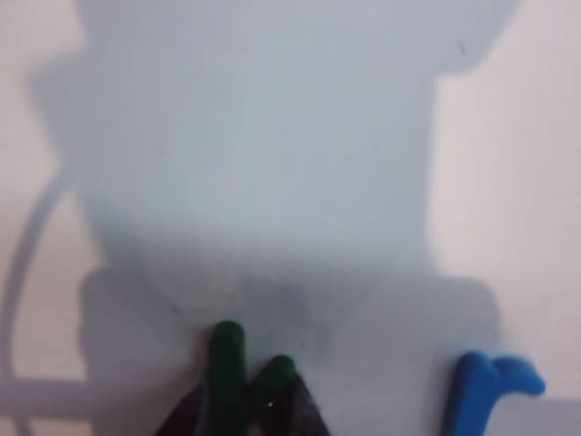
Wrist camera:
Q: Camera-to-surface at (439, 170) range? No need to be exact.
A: I'd estimate 8 centimetres.
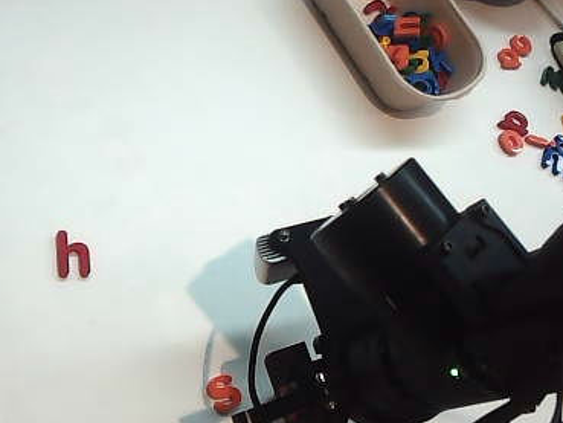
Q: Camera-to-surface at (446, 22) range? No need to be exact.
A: I'd estimate 64 centimetres.
